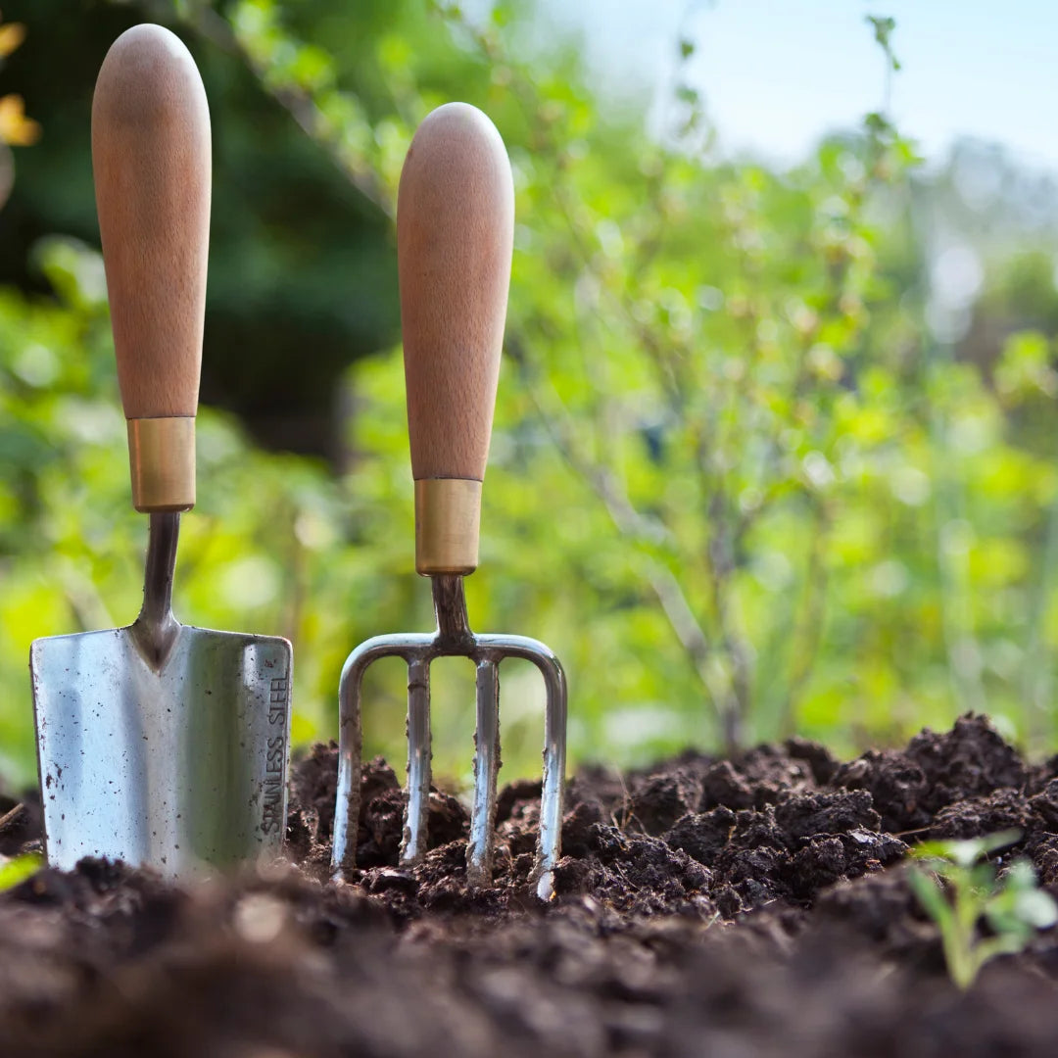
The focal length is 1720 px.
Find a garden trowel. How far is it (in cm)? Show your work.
Location: (157, 679)
Edge pixels: (150, 25), (163, 870)
Size in the image = √((163 − 150)² + (870 − 25)²) = 845 px
Physical size ≈ 25.4 cm
Distance = focal length × physical size / size in the image = 1720 × 25.4 / 845 = 51.7 cm
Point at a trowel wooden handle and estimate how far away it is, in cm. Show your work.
Location: (156, 249)
Edge pixels: (147, 24), (164, 506)
Size in the image = √((164 − 147)² + (506 − 24)²) = 482 px
Physical size ≈ 14.4 cm
Distance = focal length × physical size / size in the image = 1720 × 14.4 / 482 = 51.4 cm
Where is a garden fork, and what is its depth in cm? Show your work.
Location: (452, 477)
Edge pixels: (452, 103), (471, 884)
Size in the image = √((471 − 452)² + (884 − 103)²) = 781 px
Physical size ≈ 22.5 cm
Distance = focal length × physical size / size in the image = 1720 × 22.5 / 781 = 49.6 cm
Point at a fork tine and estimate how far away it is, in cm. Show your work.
Location: (484, 775)
Edge pixels: (479, 887), (490, 658)
Size in the image = √((490 − 479)² + (887 − 658)²) = 229 px
Physical size ≈ 6.7 cm
Distance = focal length × physical size / size in the image = 1720 × 6.7 / 229 = 50.3 cm
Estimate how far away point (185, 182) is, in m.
0.508
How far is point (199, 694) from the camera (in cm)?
52.9
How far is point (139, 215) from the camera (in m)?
0.509
